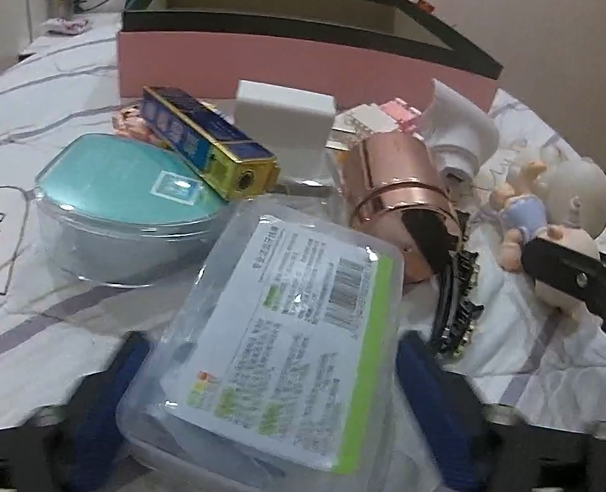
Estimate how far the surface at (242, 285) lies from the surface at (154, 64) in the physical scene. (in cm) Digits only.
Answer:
17.8
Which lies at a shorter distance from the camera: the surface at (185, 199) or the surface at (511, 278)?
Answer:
surface at (185, 199)
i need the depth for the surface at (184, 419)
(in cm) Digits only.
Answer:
7.6
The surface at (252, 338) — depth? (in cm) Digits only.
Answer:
9.3
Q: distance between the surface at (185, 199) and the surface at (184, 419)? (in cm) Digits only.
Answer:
7.4
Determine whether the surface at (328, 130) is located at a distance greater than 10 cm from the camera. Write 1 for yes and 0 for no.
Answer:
1
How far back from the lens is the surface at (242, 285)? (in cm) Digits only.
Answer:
10.3
